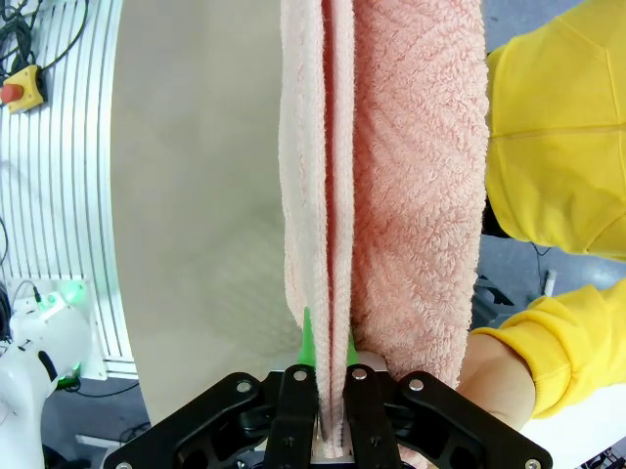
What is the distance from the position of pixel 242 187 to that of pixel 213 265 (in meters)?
0.12

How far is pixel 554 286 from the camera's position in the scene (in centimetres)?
172.6

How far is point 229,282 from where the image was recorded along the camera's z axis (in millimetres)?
525

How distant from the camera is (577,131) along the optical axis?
342mm

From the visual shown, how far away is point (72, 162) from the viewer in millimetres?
569

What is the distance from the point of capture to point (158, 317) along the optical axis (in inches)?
20.44

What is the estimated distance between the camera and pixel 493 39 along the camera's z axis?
1337mm

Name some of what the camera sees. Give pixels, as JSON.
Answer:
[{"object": "towel", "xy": [328, 176]}]

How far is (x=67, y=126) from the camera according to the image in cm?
55.1

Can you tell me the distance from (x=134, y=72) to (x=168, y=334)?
41.1cm

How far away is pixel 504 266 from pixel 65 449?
2.88m

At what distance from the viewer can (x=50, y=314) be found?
0.56m

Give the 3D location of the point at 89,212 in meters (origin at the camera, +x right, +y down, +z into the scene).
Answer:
(-0.440, -0.057, 0.596)

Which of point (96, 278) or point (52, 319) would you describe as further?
point (96, 278)

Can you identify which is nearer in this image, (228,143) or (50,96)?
(228,143)

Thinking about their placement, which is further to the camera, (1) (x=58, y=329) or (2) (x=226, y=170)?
(1) (x=58, y=329)

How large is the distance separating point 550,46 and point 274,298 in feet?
1.85

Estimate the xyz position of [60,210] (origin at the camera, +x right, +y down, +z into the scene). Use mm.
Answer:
(-512, -62, 584)
